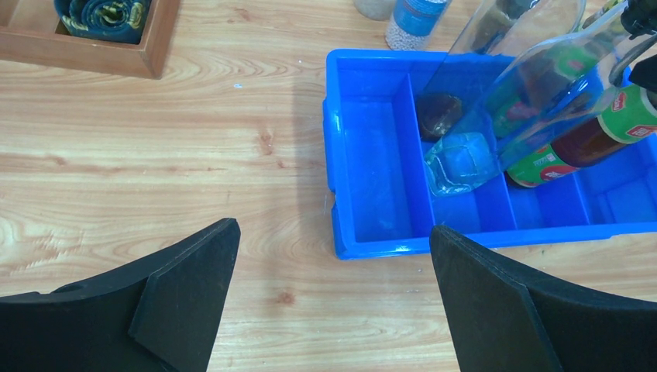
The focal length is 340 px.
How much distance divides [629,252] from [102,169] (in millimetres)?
608

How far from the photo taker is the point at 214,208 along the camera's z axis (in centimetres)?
34.8

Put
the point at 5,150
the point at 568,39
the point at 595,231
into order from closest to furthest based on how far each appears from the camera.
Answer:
1. the point at 568,39
2. the point at 595,231
3. the point at 5,150

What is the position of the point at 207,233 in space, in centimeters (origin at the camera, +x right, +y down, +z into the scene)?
(-4.7, 1.6, 12.5)

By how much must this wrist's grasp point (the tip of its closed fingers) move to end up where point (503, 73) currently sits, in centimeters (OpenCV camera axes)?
(12.6, -10.4, 9.6)

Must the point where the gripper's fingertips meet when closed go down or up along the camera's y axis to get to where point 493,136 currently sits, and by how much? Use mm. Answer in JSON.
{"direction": "up", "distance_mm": 61}

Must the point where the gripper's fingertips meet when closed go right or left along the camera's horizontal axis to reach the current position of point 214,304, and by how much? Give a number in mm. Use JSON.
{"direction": "left", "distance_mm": 44}

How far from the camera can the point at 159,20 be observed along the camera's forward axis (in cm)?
36.3

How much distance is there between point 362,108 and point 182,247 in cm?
32.8

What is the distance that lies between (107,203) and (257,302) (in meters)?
0.182

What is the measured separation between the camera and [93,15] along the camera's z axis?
34.8 centimetres

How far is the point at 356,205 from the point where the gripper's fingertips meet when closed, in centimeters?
21.8

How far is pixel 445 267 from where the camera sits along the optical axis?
0.130 metres

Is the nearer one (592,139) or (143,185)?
(592,139)

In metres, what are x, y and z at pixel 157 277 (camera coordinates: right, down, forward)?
(-0.045, 0.022, 0.085)

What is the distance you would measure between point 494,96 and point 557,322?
0.226 m

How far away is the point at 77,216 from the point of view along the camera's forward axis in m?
0.327

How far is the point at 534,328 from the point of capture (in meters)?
0.071

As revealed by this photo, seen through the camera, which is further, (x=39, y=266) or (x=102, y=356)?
(x=39, y=266)

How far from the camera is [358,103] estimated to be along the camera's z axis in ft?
1.325

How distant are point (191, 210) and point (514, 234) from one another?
0.310 m

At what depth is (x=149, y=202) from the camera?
340 millimetres

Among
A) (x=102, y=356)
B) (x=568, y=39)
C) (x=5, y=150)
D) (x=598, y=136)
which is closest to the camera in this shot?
(x=102, y=356)

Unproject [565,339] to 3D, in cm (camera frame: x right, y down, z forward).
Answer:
(4.3, 2.8, 6.2)

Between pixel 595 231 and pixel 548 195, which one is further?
pixel 548 195

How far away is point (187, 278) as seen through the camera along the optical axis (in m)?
0.101

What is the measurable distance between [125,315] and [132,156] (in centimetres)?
33.2
